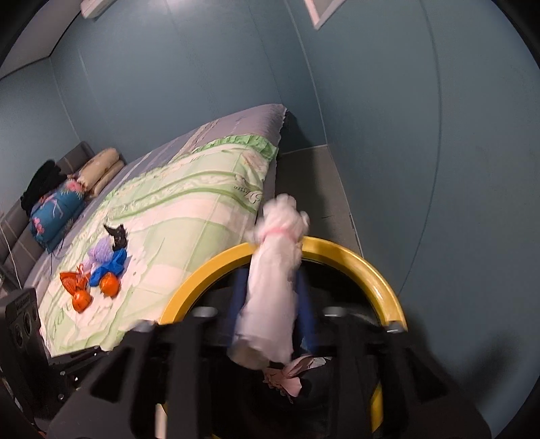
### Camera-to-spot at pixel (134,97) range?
1.38 meters

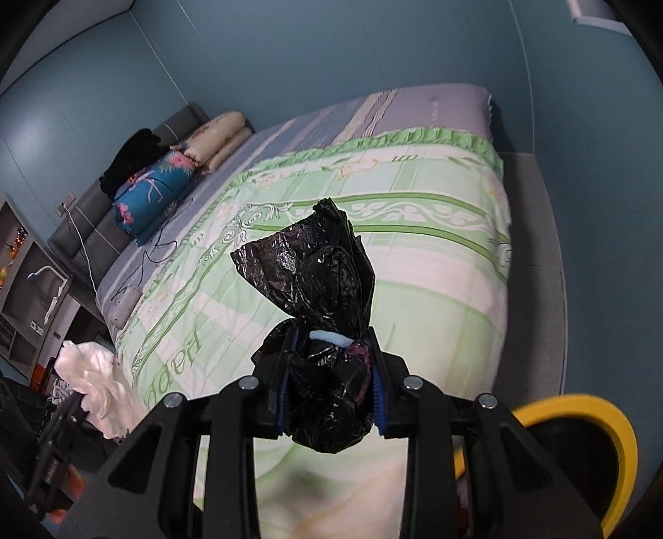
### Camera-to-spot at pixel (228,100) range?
1.69 meters

